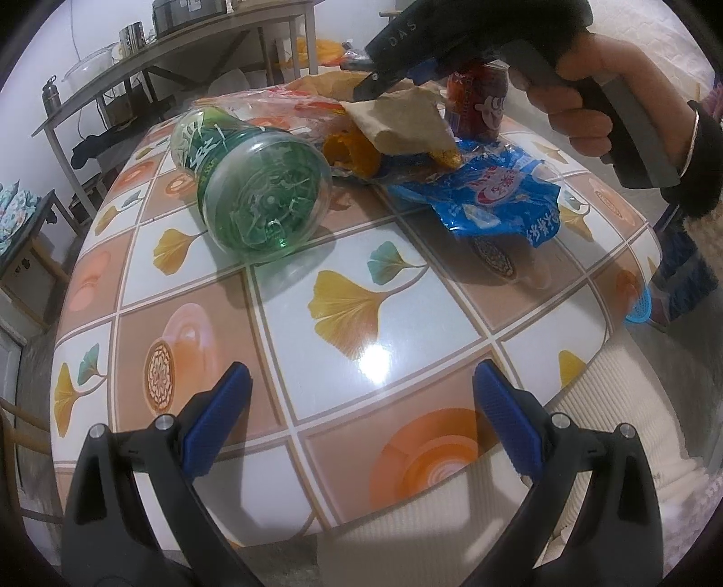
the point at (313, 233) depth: 17.0 centimetres
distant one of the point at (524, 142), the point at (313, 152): the point at (524, 142)
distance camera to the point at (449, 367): 11.8 centimetres
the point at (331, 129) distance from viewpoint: 18.2 centimetres
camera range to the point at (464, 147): 23.3 centimetres
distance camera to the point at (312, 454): 9.6 centimetres
